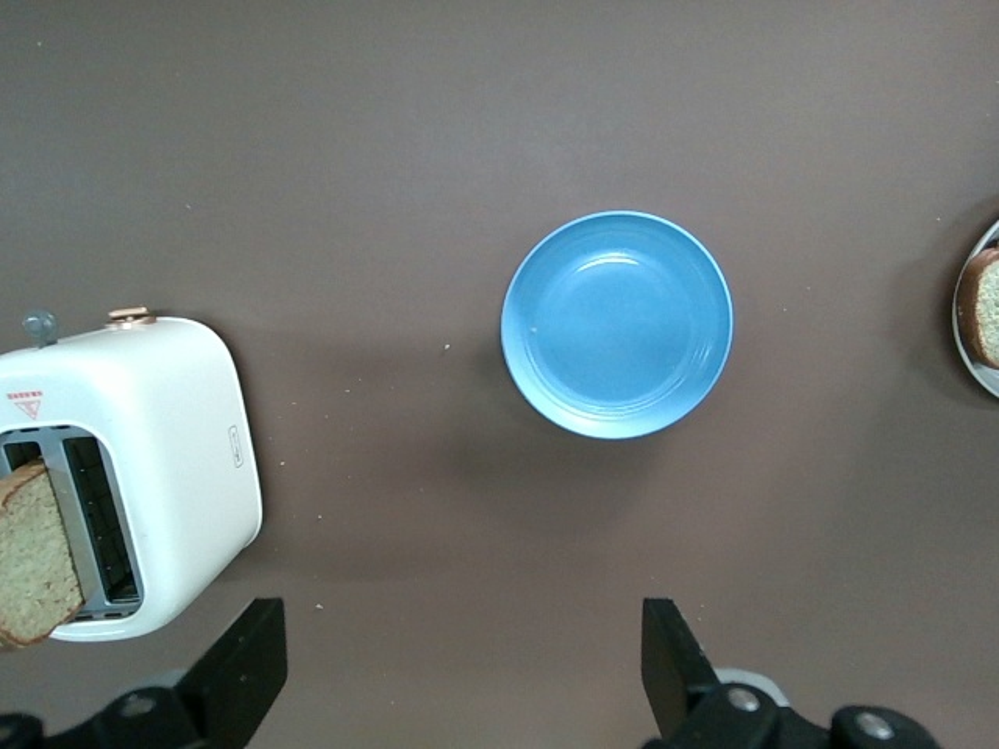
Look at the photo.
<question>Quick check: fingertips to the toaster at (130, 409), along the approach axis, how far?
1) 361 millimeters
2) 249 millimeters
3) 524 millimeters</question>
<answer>2</answer>
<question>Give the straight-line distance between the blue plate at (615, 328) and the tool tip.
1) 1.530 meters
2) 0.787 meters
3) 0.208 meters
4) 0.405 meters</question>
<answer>4</answer>
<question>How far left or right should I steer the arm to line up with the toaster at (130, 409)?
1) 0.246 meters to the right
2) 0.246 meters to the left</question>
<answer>2</answer>
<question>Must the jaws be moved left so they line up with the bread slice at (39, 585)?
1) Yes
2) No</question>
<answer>1</answer>
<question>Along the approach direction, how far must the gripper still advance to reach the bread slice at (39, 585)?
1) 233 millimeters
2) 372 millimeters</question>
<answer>1</answer>
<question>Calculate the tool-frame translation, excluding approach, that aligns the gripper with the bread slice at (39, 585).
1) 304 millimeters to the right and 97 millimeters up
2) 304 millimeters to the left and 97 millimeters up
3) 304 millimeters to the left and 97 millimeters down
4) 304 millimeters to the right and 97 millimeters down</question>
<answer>3</answer>
